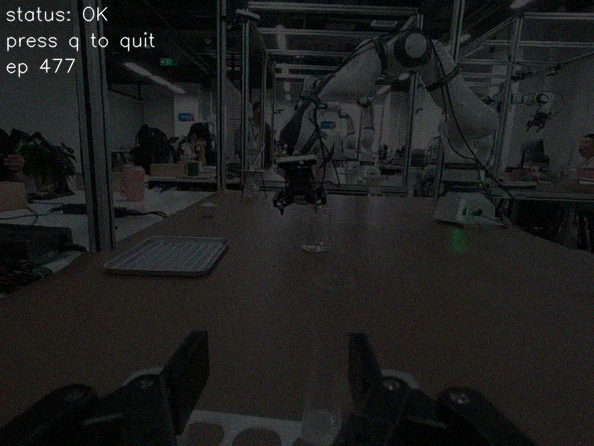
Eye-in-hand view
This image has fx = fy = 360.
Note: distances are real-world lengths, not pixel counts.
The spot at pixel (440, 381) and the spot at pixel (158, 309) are 38.3 centimeters apart.
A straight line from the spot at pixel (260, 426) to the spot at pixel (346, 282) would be 9.6 centimeters long.
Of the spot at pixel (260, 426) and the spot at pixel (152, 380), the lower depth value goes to the spot at pixel (152, 380).
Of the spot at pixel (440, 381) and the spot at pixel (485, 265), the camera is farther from the spot at pixel (485, 265).
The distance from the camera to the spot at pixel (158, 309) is 52.0 centimeters.
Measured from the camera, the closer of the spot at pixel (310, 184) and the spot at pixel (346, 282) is the spot at pixel (346, 282).
